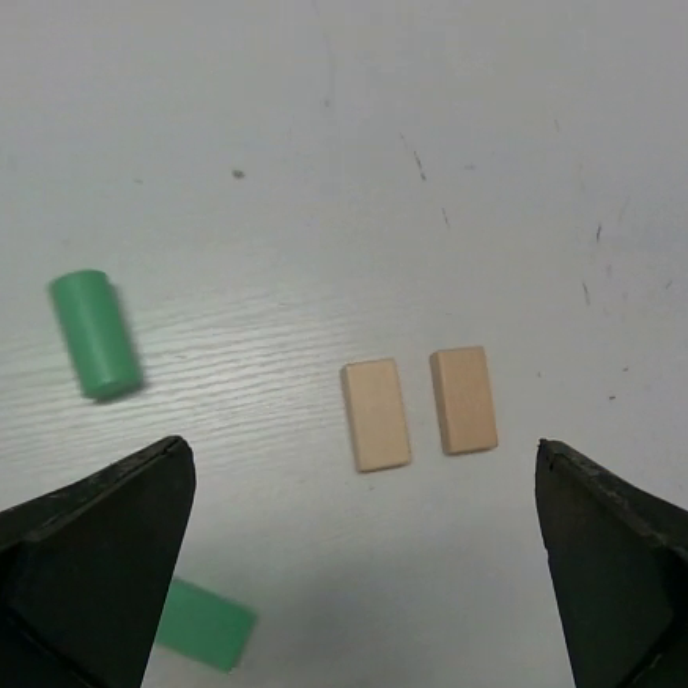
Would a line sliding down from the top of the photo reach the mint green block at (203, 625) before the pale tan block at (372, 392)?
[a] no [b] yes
[a] no
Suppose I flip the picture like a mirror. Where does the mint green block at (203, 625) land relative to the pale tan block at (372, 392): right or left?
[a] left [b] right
[b] right
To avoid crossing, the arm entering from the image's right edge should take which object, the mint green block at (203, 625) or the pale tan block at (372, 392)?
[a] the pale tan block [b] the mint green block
[a] the pale tan block
